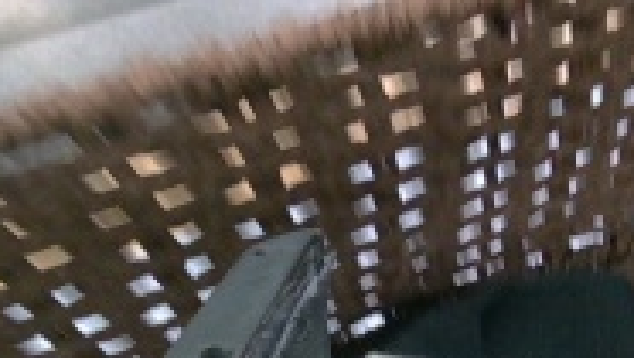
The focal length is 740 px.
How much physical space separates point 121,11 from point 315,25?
1436 millimetres

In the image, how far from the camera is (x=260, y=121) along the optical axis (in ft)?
0.490

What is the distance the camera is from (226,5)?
147.4cm

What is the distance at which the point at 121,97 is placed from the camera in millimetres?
134

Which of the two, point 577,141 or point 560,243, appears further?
point 560,243

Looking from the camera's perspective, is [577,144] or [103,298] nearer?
[103,298]

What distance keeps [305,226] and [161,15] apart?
1.366m

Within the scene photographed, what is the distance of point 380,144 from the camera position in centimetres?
16.5

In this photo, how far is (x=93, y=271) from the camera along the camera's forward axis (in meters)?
0.160

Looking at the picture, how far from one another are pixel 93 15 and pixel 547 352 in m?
1.461

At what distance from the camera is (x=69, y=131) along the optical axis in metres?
0.135

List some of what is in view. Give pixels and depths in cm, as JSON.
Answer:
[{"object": "wicker basket", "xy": [66, 223], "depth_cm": 14.9}]

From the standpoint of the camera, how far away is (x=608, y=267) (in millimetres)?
230

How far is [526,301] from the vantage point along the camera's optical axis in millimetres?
175

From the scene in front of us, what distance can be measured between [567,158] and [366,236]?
0.193 feet

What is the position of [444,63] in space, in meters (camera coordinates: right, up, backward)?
(0.027, 0.024, -0.155)

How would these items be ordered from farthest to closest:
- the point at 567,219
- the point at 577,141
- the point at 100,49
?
1. the point at 100,49
2. the point at 567,219
3. the point at 577,141

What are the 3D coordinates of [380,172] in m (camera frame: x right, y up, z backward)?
(0.015, 0.001, -0.171)
